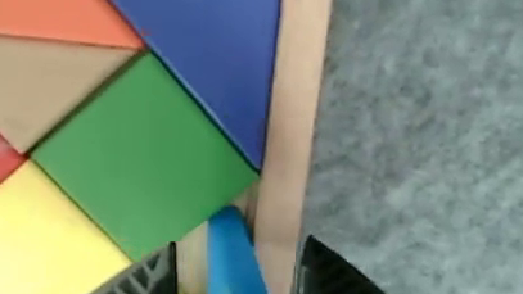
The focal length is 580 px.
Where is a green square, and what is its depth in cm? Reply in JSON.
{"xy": [141, 154], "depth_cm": 11.9}
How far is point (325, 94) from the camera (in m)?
0.11
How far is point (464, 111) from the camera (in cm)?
11.5
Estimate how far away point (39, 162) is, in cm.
12.0
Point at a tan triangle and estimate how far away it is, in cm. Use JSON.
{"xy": [13, 76], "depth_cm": 11.4}
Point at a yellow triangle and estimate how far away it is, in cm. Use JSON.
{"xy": [0, 268], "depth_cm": 13.7}
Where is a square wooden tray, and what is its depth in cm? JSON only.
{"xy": [302, 66], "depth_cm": 11.2}
